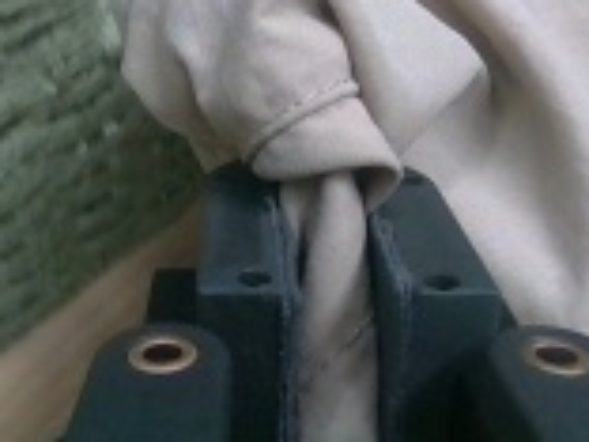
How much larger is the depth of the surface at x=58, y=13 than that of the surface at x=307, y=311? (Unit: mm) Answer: 62
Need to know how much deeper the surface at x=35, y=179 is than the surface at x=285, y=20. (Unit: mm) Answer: 79
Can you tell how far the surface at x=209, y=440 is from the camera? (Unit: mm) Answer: 63
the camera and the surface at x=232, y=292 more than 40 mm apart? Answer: yes
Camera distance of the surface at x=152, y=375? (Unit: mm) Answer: 71
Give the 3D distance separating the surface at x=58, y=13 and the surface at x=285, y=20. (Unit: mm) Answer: 74
